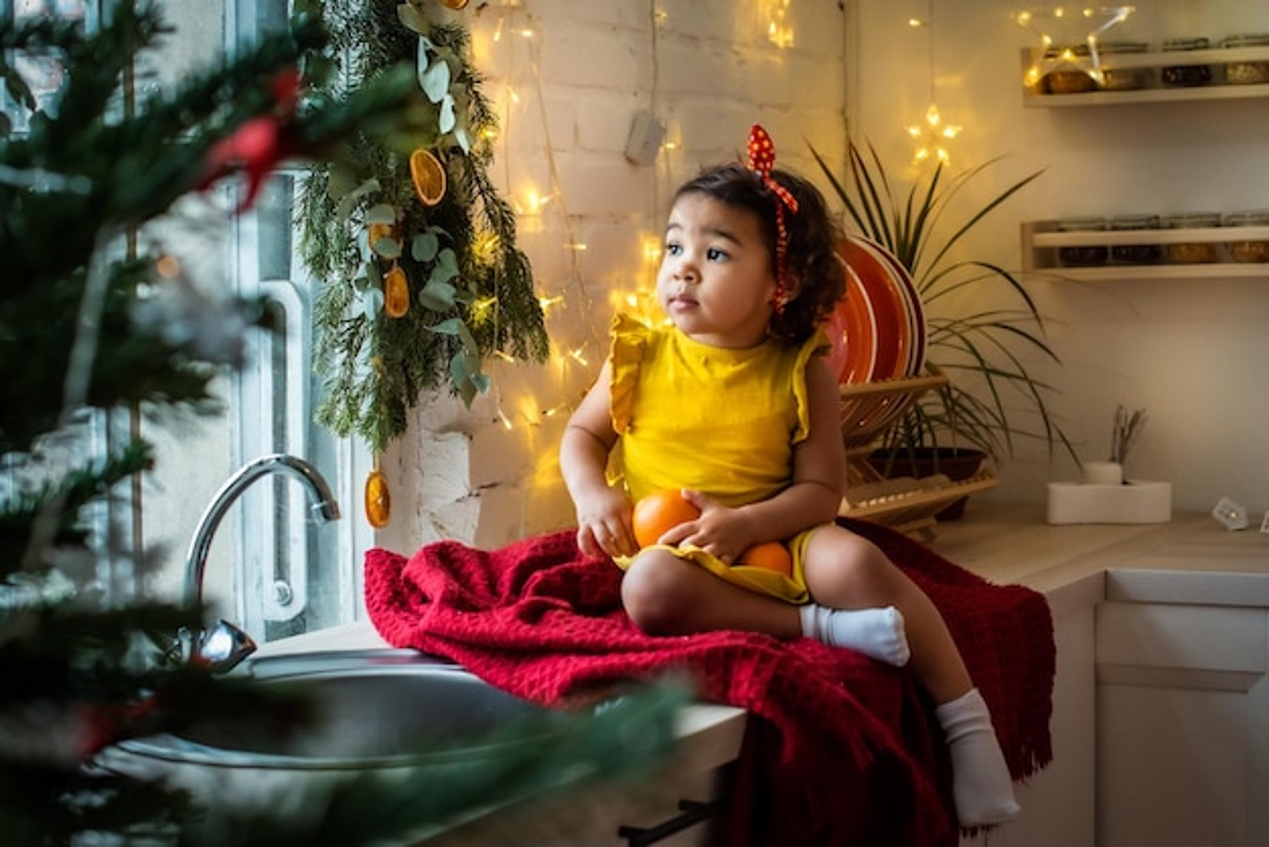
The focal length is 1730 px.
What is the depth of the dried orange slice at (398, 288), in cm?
189.8
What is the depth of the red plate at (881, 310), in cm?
242.6
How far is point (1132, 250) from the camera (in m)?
2.773
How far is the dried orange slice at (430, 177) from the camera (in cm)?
188.7
